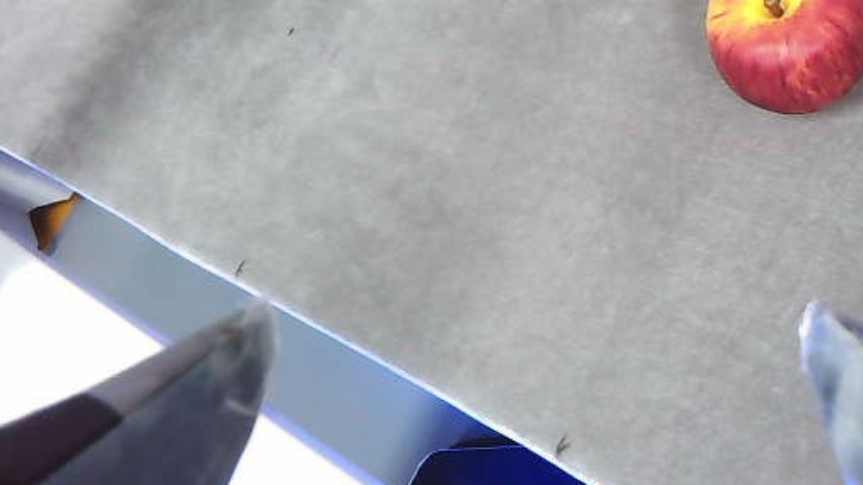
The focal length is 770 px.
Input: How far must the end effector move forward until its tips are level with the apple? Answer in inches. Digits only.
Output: 7.9
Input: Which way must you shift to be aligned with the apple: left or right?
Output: right
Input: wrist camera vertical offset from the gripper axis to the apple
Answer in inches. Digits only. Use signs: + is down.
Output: -0.7
